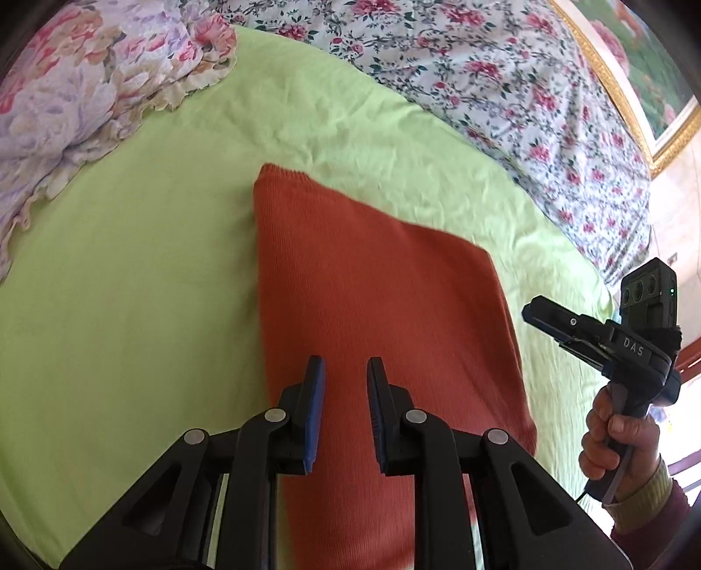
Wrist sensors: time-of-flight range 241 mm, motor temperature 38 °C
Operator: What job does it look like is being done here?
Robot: It looks like a piece of clothing laid out on a bed is being handled, perhaps to fold it.
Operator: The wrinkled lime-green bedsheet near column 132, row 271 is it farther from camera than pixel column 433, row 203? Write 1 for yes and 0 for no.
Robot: 0
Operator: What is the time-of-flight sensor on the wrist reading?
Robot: 241 mm
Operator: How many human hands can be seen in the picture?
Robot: Just one
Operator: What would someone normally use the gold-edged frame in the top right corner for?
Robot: It is normally used to hold and display a picture.
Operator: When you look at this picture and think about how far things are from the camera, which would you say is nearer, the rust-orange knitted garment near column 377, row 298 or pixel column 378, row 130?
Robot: the rust-orange knitted garment near column 377, row 298
